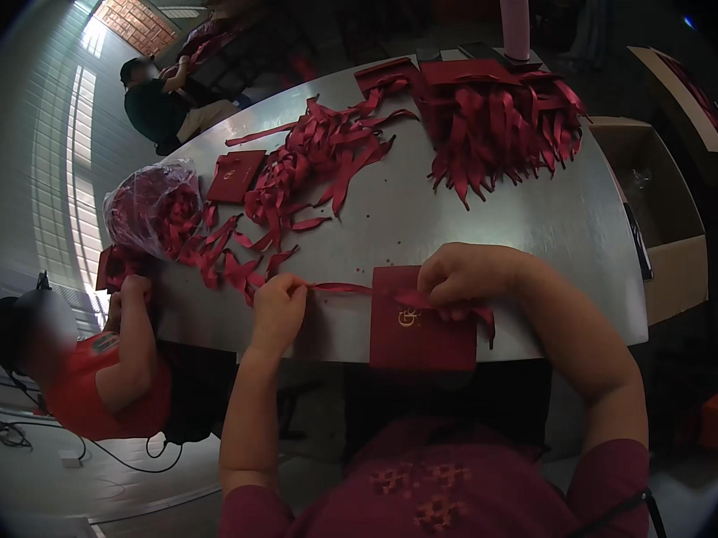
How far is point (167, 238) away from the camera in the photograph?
0.570 meters

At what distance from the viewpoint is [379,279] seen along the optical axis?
0.370 m

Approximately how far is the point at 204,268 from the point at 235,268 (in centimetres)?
9.9

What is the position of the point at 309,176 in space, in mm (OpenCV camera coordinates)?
(-94, -179, 508)

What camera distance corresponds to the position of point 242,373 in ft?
1.048

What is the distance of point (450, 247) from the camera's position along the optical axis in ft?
0.943

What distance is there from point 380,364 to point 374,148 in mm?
355

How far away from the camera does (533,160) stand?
35.1 cm

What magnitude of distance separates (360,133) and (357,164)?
68 millimetres

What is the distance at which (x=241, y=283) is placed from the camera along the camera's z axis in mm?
478

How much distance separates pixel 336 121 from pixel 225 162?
0.297 meters

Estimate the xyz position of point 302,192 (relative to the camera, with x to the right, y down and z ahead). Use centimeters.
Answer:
(-10.8, -14.8, 51.2)

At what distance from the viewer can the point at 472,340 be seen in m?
0.323

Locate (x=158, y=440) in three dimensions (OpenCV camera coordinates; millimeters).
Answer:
(-578, 483, 519)

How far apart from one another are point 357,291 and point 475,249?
18.8 centimetres

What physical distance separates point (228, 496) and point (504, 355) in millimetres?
441

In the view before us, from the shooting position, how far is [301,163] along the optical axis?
0.470m

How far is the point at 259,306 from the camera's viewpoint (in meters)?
0.340
